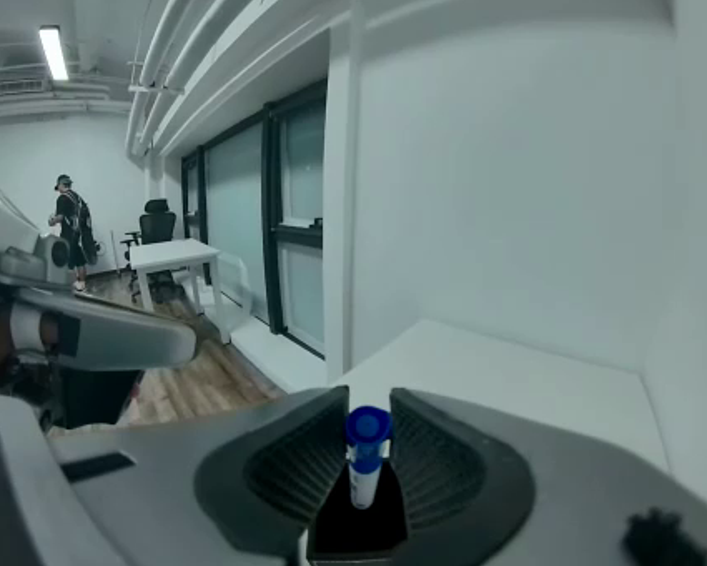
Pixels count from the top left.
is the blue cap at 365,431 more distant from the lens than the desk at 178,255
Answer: No
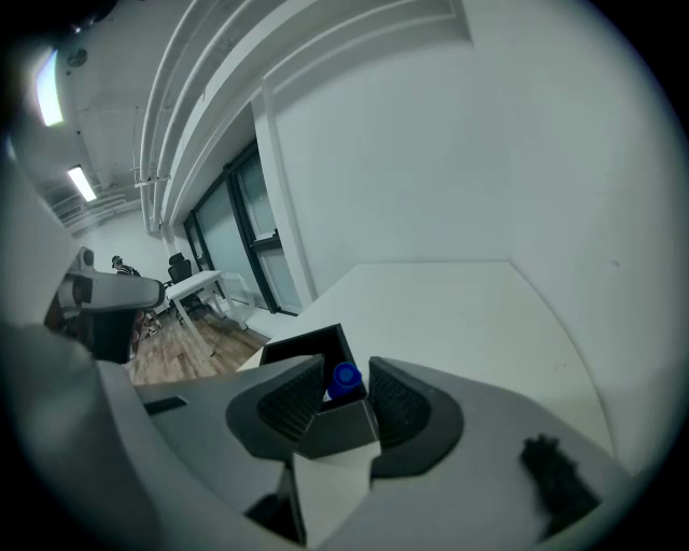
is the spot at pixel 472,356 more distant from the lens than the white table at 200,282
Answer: No
